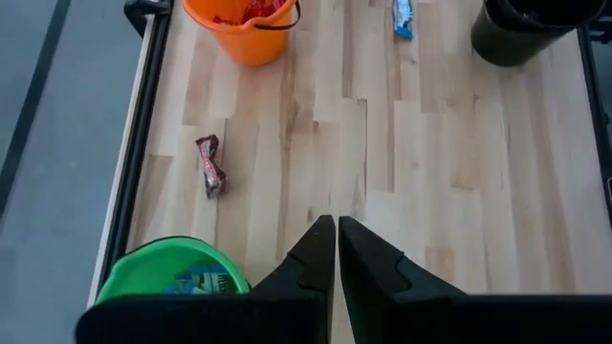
Input: Where along the depth axis is the spot at pixel 270,232, counting from the camera in m? Roughly is fine.
Output: 0.47
Input: dist the spot at pixel 92,200 to the spot at pixel 576,242 in m? Roughly is fine.
Output: 1.59
Input: Quick one: depth of the spot at pixel 92,200 in m? Roughly is fine.
Output: 1.33
